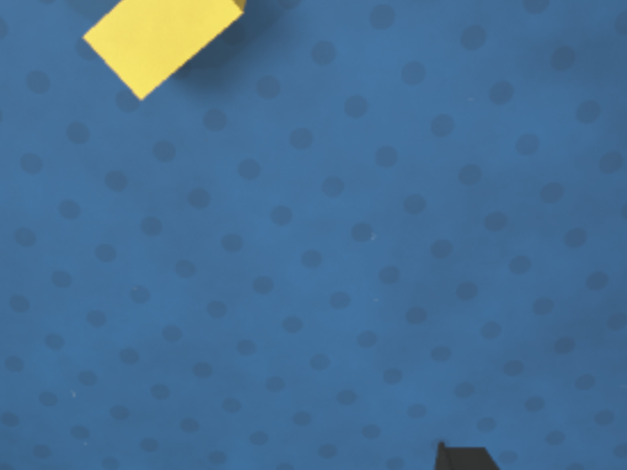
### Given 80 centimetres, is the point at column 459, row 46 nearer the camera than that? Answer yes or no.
Yes

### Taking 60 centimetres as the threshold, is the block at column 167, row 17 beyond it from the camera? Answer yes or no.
No

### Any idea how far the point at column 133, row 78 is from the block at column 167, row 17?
They're about 3.3 centimetres apart.

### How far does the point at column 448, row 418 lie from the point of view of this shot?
It's roughly 47.8 centimetres from the lens.

